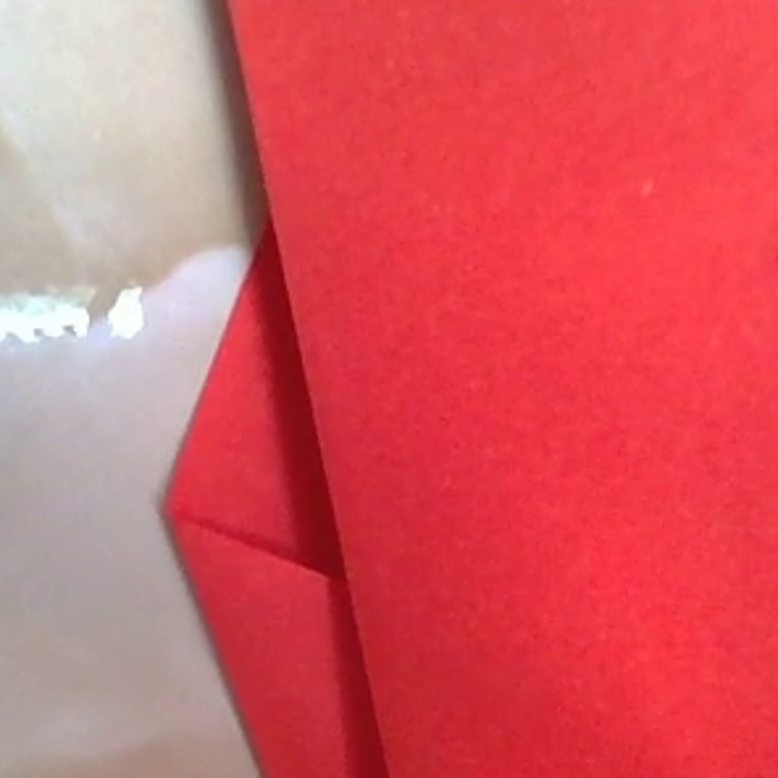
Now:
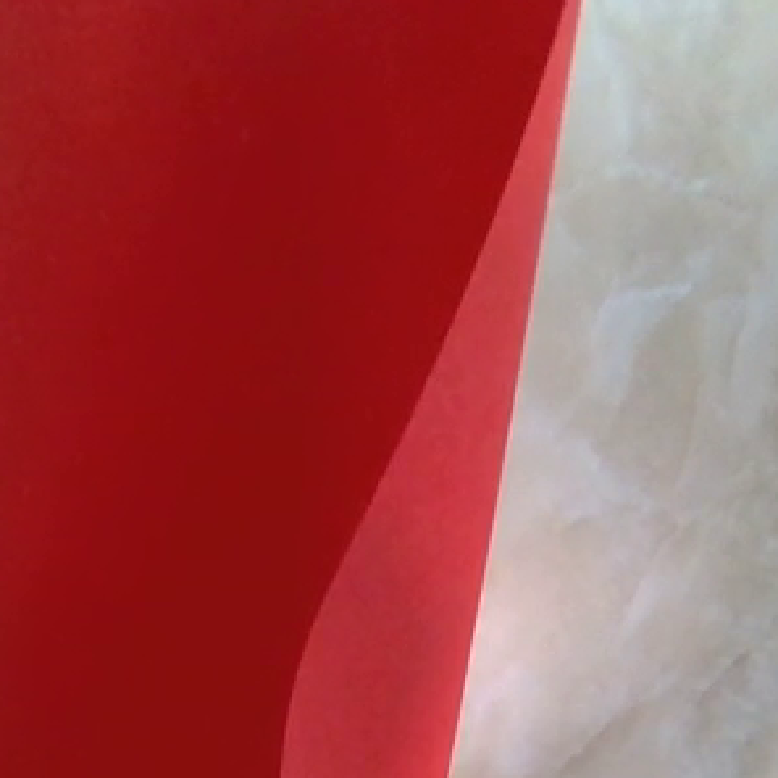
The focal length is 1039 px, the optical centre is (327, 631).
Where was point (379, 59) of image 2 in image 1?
out of view
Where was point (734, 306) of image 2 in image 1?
out of view
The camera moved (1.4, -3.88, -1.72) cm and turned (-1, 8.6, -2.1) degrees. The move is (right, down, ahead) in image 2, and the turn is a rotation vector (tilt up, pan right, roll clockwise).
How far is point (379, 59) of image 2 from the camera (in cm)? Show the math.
Match in image 1: out of view, so can't triangulate
Estimated depth ≈ 8.7 cm
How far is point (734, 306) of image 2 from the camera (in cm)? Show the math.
Match in image 1: out of view, so can't triangulate
Estimated depth ≈ 14.4 cm
